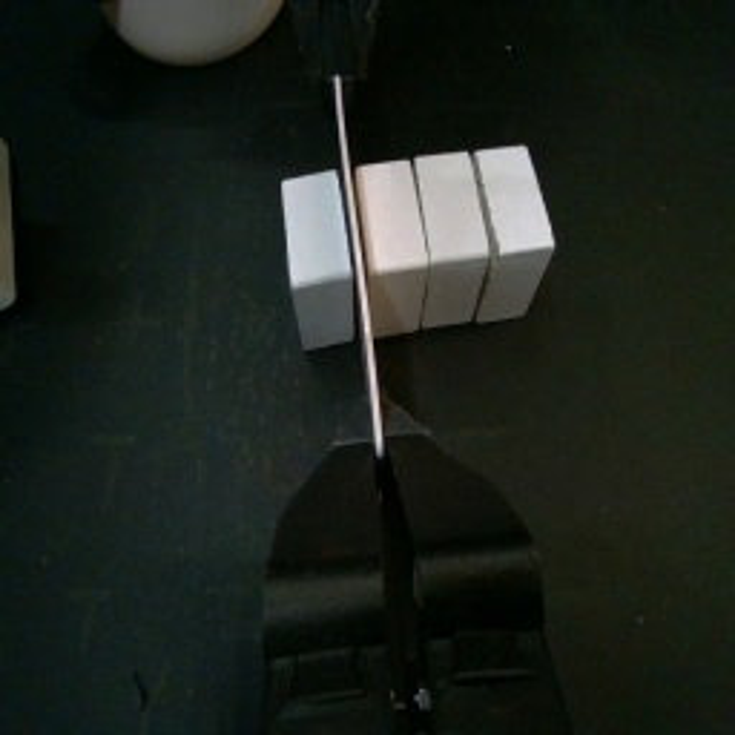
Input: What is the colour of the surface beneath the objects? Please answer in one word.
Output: Black
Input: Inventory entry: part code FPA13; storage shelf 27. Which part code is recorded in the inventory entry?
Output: The recorded part code is FPA13.
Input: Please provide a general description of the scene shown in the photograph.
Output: Several pale rectangular blocks stand in a row on a dark surface, with a thin metallic strip passing between two of them. Black gripper parts are visible at the lower edge, and a pale rounded object is partly in view at the upper left.
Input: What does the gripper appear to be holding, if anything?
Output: A thin, metallic, blade-like object
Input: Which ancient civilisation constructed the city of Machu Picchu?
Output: The Inca civilisation
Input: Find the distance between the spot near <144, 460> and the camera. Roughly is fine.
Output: 146 mm
